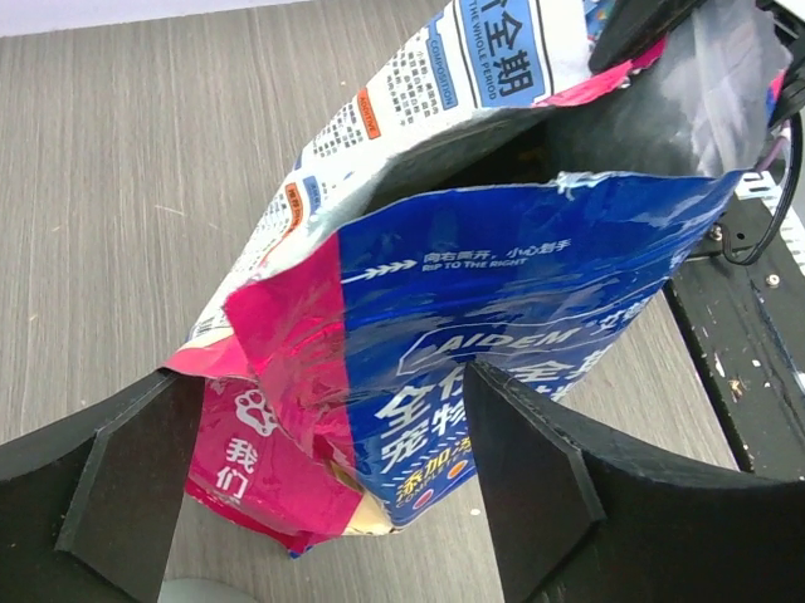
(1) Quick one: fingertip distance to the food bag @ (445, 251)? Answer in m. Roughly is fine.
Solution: 0.05 meters
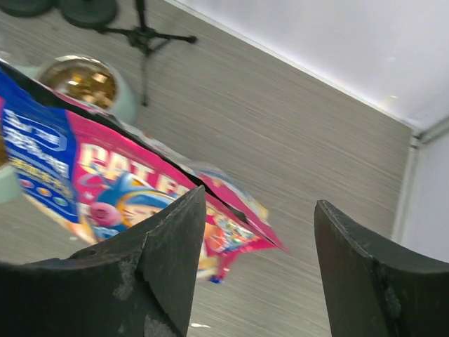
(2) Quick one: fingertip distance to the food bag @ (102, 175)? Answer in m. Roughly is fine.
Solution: 0.18 meters
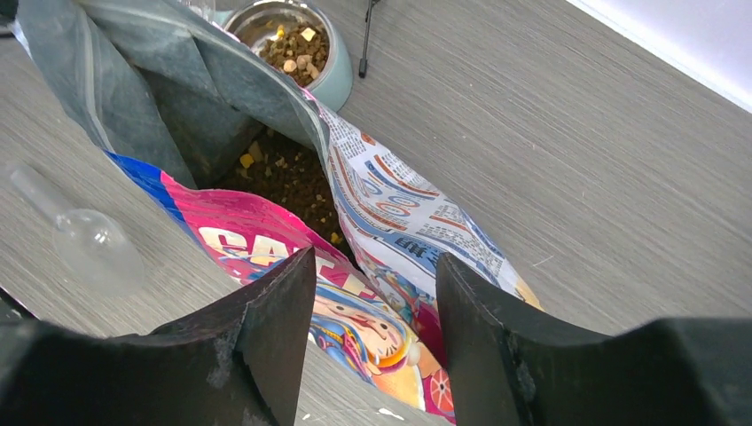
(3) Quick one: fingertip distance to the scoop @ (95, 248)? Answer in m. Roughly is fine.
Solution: 0.42 meters
